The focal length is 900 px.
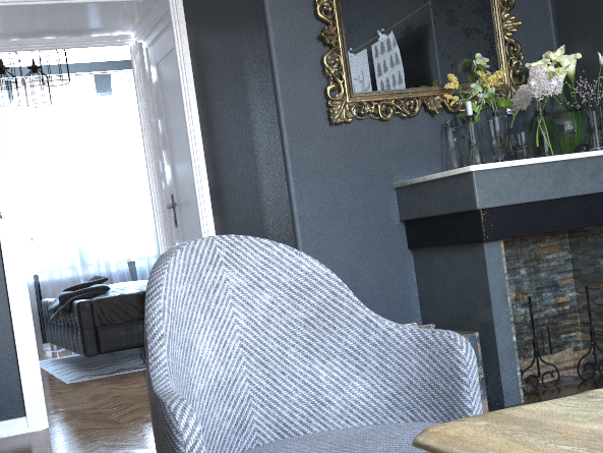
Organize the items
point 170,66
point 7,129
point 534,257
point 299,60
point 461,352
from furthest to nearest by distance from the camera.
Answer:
1. point 7,129
2. point 170,66
3. point 534,257
4. point 299,60
5. point 461,352

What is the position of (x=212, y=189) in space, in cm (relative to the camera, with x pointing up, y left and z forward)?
(20, 49, 488)

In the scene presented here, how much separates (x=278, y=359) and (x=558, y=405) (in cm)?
76

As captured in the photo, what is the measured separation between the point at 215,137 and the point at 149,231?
4.89 meters

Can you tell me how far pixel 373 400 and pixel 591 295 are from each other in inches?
113

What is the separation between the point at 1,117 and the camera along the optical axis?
4542mm

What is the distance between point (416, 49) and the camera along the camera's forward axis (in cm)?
419

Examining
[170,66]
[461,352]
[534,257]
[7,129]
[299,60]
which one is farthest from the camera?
[7,129]

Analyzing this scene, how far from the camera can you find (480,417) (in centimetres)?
105

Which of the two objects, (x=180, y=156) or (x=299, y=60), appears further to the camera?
(x=180, y=156)

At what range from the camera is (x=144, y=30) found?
18.3 feet

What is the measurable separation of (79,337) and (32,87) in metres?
2.56

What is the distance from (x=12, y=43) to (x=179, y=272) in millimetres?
4325

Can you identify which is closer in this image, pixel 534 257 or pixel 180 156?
pixel 534 257

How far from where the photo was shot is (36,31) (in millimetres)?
5366

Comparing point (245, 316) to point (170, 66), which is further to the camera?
point (170, 66)

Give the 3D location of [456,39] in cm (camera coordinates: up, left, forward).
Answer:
(86, -71, 428)

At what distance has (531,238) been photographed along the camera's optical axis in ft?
14.3

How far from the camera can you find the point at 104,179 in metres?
9.25

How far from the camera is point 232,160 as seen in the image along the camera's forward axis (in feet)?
14.9

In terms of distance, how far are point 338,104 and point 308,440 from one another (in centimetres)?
255

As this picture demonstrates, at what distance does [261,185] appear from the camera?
4.21m

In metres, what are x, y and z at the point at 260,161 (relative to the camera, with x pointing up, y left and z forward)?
(0.30, 0.19, 4.18)
